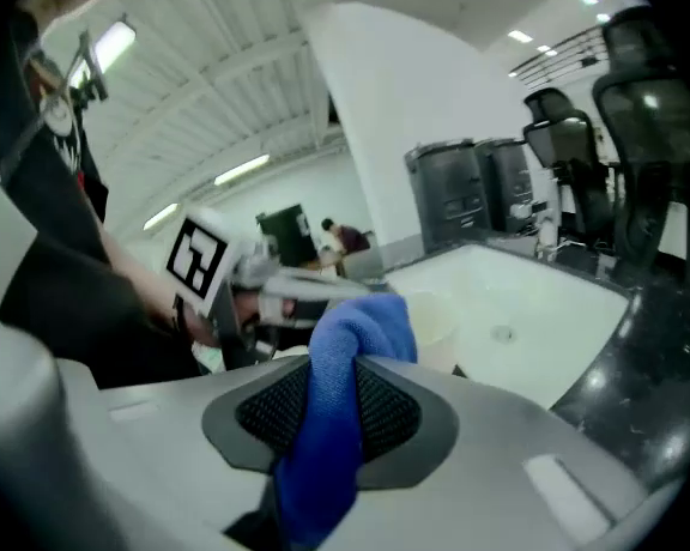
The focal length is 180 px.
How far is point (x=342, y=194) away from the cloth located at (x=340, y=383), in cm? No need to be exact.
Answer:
410 centimeters
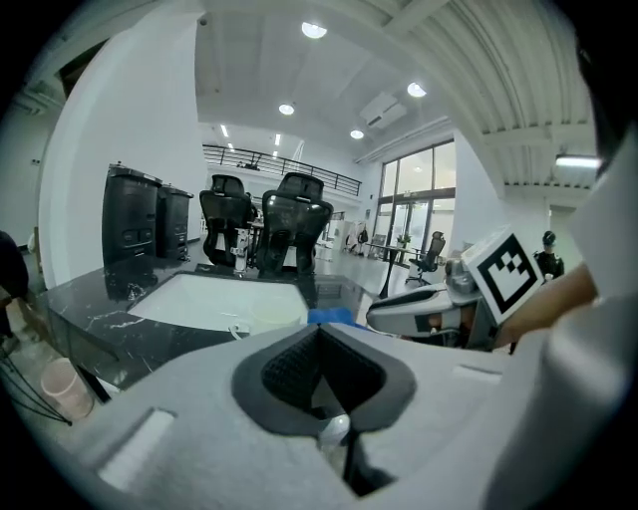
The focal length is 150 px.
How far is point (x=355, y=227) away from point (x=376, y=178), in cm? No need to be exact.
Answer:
230 centimeters
